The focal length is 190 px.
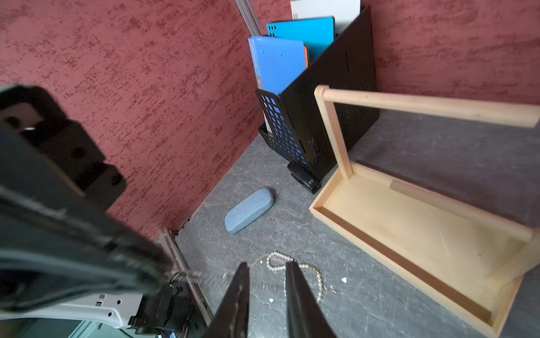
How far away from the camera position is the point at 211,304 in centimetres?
46.6

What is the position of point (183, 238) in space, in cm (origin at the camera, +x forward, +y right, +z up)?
(64.4, -28.2, -23.2)

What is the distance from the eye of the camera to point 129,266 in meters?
0.06

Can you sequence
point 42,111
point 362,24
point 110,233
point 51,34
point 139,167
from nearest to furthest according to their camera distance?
1. point 110,233
2. point 42,111
3. point 362,24
4. point 51,34
5. point 139,167

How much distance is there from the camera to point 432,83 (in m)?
0.47

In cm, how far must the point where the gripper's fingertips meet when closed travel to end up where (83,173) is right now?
11.8

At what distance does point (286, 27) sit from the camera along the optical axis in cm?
44.4

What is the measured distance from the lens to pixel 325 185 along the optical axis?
458 mm

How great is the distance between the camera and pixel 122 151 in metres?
0.56

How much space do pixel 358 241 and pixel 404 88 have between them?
427 millimetres

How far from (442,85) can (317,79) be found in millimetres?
350

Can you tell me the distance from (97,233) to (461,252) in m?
0.46

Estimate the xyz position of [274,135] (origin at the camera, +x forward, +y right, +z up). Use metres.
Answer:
(0.529, 0.023, 0.079)

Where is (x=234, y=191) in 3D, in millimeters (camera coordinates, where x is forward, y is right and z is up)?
(656, -111, -84)

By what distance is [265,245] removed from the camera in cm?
48.6

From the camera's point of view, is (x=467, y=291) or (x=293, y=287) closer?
(x=293, y=287)

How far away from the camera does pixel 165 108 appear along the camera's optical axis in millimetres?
600

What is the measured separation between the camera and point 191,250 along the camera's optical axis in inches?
23.51

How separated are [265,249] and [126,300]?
28.8cm

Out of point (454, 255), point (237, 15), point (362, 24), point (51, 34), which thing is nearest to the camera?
point (454, 255)

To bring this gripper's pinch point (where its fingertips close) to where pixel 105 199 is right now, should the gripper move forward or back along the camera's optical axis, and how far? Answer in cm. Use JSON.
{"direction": "forward", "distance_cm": 2.1}

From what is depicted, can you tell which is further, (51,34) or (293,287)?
(51,34)

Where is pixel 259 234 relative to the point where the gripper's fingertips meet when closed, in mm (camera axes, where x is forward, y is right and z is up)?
(416, -19, -124)

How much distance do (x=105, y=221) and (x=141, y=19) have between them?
65.0 cm

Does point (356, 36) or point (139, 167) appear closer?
point (356, 36)

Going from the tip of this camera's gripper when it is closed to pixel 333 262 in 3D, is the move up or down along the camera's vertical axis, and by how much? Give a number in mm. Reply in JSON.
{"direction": "down", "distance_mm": 136}

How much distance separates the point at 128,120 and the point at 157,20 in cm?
27.2
